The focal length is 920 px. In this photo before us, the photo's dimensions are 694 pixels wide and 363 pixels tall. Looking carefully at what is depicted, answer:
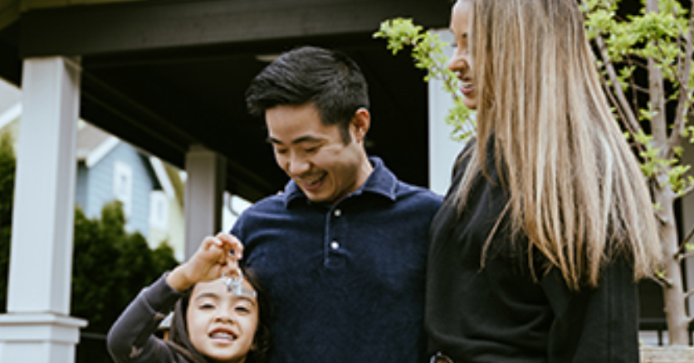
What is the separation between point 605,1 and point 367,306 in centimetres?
174

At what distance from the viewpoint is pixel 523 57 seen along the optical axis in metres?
1.43

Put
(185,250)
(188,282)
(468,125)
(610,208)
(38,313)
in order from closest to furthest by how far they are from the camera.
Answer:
(610,208) → (188,282) → (468,125) → (38,313) → (185,250)

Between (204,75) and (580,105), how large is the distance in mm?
5102

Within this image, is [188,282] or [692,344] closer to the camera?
[188,282]

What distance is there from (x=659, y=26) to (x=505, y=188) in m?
1.47

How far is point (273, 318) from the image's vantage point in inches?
73.5

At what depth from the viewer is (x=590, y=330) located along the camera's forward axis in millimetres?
1293

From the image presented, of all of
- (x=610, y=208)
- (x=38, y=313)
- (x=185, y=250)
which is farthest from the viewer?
(x=185, y=250)

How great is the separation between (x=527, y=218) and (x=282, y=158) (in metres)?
0.62

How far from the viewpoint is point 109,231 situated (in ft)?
32.2

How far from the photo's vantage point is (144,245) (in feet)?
33.5

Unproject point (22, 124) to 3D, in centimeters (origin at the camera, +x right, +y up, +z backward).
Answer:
(-171, 30, -480)

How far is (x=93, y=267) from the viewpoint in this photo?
9.36 meters

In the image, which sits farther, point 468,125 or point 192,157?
point 192,157

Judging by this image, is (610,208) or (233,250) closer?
(610,208)

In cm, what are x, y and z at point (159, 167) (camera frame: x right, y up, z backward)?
(-387, 29, -1895)

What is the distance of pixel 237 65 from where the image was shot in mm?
6001

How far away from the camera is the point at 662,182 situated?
2895 millimetres

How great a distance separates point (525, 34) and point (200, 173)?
636cm

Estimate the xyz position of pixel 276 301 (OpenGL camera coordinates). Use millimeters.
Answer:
(-144, -242, -1865)

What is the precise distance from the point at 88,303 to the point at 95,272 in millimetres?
405

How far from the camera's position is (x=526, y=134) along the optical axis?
1.40 meters
